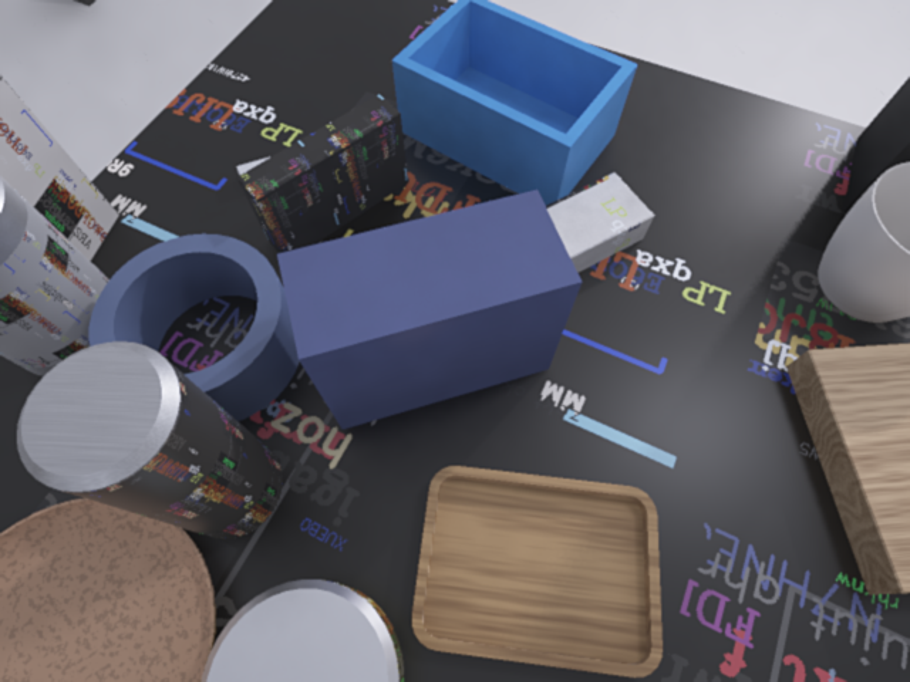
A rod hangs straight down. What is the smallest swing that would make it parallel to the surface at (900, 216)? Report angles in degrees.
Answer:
10
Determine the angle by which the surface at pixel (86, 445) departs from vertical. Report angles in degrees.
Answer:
90
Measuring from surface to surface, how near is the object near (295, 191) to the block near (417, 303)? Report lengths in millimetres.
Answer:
69
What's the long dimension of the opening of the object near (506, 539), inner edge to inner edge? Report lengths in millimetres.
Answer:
108
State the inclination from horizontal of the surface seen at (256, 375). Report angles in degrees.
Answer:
90
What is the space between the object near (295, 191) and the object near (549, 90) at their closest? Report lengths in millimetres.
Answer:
32
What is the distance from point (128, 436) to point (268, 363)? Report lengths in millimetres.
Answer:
121
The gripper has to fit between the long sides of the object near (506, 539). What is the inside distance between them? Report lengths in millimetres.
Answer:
77
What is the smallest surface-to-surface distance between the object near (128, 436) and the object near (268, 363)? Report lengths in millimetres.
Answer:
12
